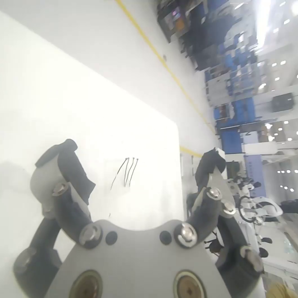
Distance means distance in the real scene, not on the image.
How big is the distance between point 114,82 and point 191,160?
245.8 cm

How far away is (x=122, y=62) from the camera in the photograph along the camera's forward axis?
1454 mm

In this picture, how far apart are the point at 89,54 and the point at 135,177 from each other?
1270 mm

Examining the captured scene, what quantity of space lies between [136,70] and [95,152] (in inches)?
67.01

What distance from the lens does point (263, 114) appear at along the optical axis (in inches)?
215.45

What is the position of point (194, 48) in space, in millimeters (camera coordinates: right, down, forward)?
(1206, -2676, 3404)

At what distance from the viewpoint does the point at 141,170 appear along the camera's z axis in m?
0.46

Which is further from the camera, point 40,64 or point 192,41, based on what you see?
point 192,41

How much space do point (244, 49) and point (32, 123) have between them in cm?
728.1

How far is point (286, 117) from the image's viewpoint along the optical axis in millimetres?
5269

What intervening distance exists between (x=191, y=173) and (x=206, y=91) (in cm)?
378.5

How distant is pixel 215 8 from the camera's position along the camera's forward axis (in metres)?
2.98

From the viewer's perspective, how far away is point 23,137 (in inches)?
8.06

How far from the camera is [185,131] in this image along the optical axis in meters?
2.90

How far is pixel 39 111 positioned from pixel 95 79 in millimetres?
176

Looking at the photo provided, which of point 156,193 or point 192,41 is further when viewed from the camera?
point 192,41

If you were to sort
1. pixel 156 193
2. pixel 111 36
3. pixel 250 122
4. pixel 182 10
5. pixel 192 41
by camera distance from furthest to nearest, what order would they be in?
pixel 250 122
pixel 192 41
pixel 182 10
pixel 111 36
pixel 156 193

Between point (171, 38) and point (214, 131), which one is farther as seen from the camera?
point (214, 131)

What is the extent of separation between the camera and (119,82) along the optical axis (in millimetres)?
1388

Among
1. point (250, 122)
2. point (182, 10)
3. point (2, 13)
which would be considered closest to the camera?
point (2, 13)

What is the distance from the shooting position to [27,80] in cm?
21.7

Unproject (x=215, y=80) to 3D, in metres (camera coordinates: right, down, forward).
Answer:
(2.554, -2.642, 5.017)

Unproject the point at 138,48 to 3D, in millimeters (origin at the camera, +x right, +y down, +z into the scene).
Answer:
(-153, -1402, 1731)
